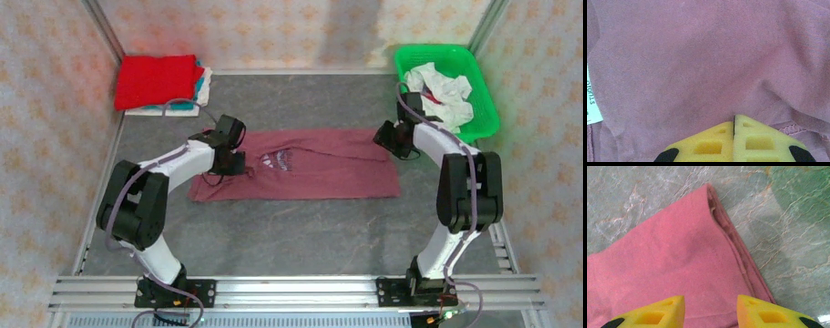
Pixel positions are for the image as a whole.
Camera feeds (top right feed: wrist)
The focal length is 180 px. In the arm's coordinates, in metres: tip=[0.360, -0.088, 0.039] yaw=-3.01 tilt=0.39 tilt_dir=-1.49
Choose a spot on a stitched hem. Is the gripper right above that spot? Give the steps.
Stitched hem: pixel (790, 129)
Going straight down, the gripper lands at: (733, 114)
Offset right in the image ~ 0.035 m
Offset up in the image ~ -0.012 m
Image right, in the arm's axes = (cos(yaw), sin(yaw)) = (cos(-3.01), sin(-3.01)) = (-0.991, -0.131)
Image up, in the arm's axes = (-sin(yaw), cos(yaw)) = (0.131, -0.991)
Move = offset right * image right + offset up * image up = 0.035 * (-0.991, -0.131) + (-0.012) * (0.131, -0.991) = (-0.036, 0.007) m
New position = tip + move = (0.360, -0.088) + (-0.036, 0.007) = (0.324, -0.081) m
Distance to move = sqrt((-0.036)**2 + 0.007**2) = 0.037 m
Lined up (within 0.02 m)? 0.037 >= 0.02, so no
